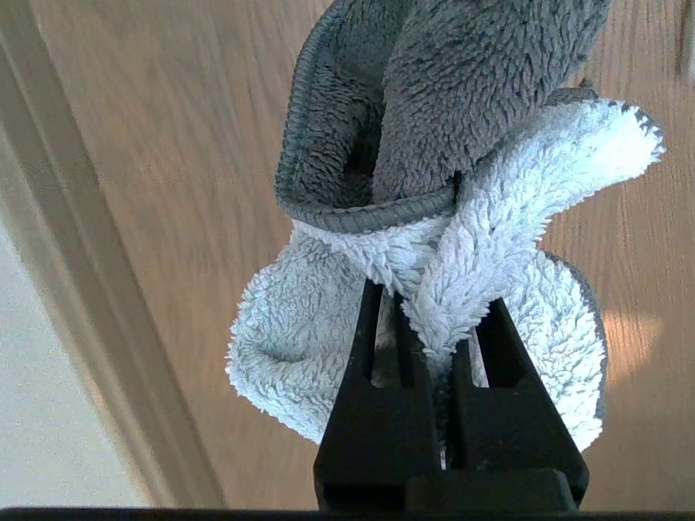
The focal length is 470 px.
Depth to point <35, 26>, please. 313 mm
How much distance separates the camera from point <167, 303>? 402 mm
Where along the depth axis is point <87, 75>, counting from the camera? 324 mm
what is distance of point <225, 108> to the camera 323 mm
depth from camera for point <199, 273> 385 mm
